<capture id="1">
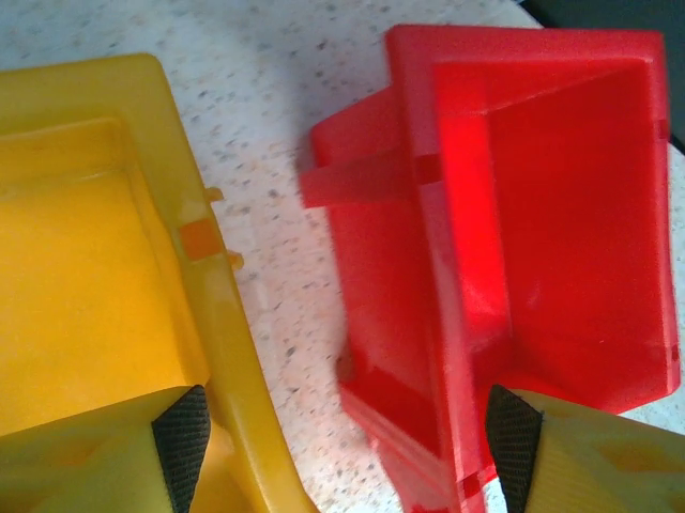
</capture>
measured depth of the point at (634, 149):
156 mm.
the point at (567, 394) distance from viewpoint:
207 mm.
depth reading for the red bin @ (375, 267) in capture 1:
144 mm.
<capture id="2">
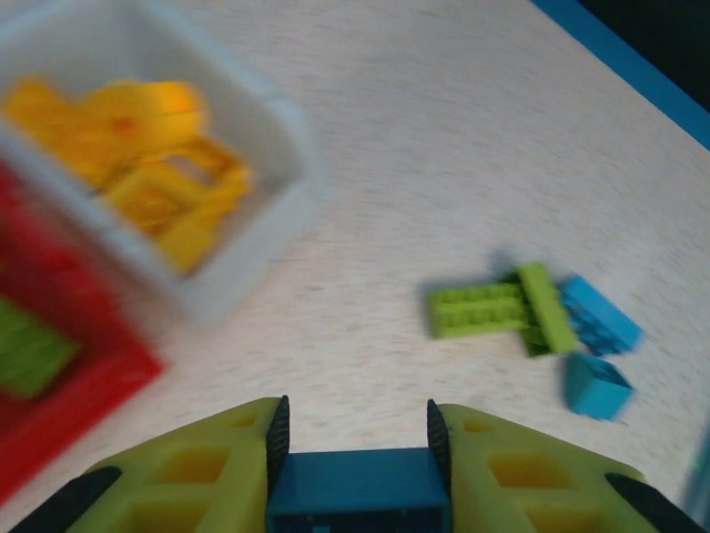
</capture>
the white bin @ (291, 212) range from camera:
265 mm.
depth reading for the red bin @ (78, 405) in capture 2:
205 mm.
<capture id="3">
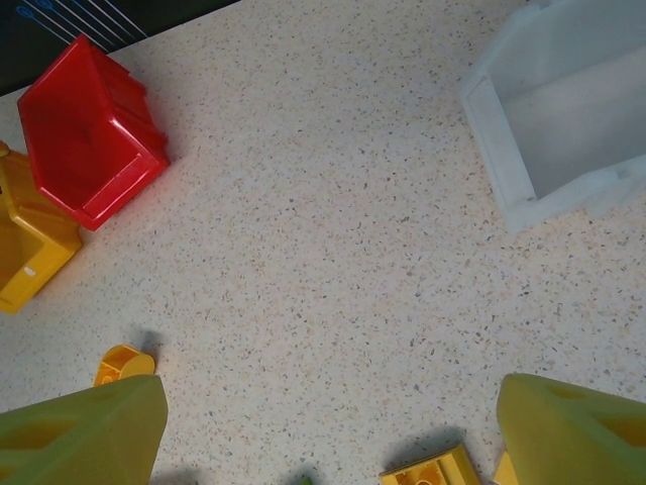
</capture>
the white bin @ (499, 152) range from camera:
263 mm.
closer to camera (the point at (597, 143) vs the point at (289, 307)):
The point at (597, 143).
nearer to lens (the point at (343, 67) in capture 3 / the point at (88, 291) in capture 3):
The point at (343, 67) in capture 3.
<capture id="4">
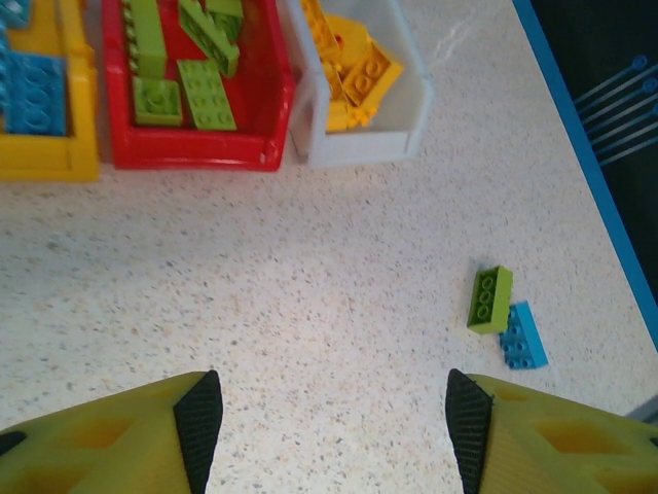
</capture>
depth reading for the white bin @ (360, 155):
356 mm.
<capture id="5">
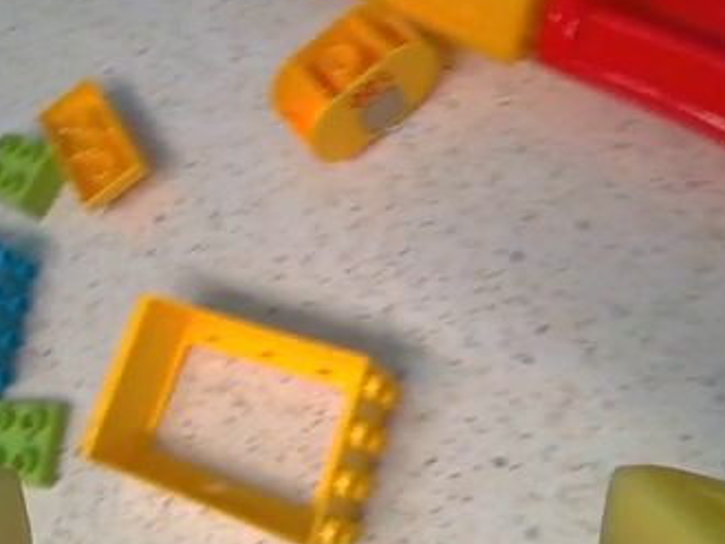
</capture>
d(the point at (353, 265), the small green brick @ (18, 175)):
161 mm.
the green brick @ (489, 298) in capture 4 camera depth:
384 mm.
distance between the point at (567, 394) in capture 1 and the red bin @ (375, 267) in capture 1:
136 mm.
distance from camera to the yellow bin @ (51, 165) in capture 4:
243 mm.
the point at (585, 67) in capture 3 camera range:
285 mm.
